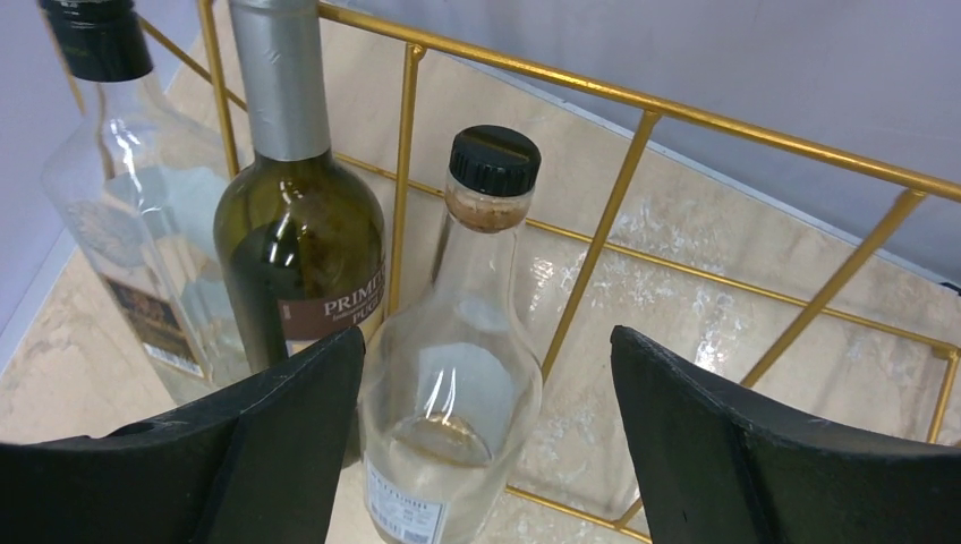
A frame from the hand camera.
Measured across, the black cap at column 495, row 155 comes to 0.027 m.
The camera sees the wine rack at a depth of 0.146 m.
The Euclidean distance from the wine rack at column 919, row 184 to the black cap at column 495, row 155 measures 0.128 m.
